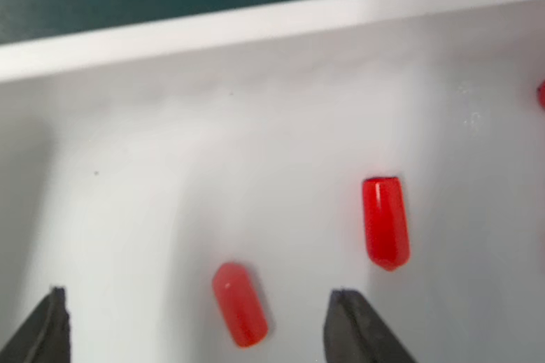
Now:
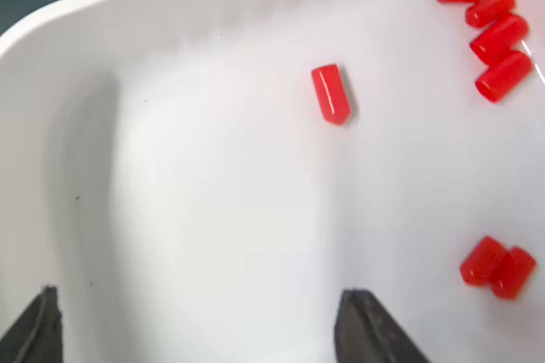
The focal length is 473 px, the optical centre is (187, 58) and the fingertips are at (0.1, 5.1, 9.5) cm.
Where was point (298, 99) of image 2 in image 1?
[332, 212]
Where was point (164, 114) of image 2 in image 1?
[123, 196]
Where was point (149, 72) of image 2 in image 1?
[109, 130]
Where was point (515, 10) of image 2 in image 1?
out of view
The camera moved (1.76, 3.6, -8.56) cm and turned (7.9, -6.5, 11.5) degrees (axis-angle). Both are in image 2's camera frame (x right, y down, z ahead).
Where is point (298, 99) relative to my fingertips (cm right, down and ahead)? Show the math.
Same point in image 1: (332, 212)
Lens distortion: small
Corrected for the turn = (332, 212) rotated by (-7.9, 6.5, -11.5) degrees = (441, 255)
Parallax in y = 255 - 99 = 156 px
Pixels from centre = 255 - 58 = 197 px
Depth = (focal length * move down - pixels from centre * move ahead) / parallax = (473 * 3.6 - 197 * (-8.56)) / 156 = (1702.8 - (-1686.32)) / 156 = 3389.12 / 156 = 21.7 cm
Right of the camera = (x - centre x) * depth / focal length = (298 - 187) * 21.7 / 473 = 5.1 cm
Down from the camera = (y - centre y) * depth / focal length = (99 - 58) * 21.7 / 473 = 1.9 cm
From the fingertips = (right, down, depth) - fingertips = (5.1, 1.9, 21.7) - (0.1, 5.1, 9.5) = (5.0, -3.2, 12.2) cm
Between the fingers? no
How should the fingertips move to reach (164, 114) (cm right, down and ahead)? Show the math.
Same point in image 1: (123, 196)
Lens distortion: small
Corrected for the turn = (123, 196) rotated by (-7.9, 6.5, -11.5) degrees = (212, 274)
Parallax in y = 274 - 114 = 160 px
Pixels from centre = 274 - 58 = 216 px
Depth = (focal length * move down - pixels from centre * move ahead) / parallax = (473 * 3.6 - 216 * (-8.56)) / 160 = (1702.8 - (-1848.96)) / 160 = 3551.76 / 160 = 22.2 cm
Right of the camera = (x - centre x) * depth / focal length = (164 - 187) * 22.2 / 473 = -1.1 cm
Down from the camera = (y - centre y) * depth / focal length = (114 - 58) * 22.2 / 473 = 2.6 cm
From the fingertips = (right, down, depth) - fingertips = (-1.1, 2.6, 22.2) - (0.1, 5.1, 9.5) = (-1.2, -2.5, 12.7) cm
Between the fingers? no
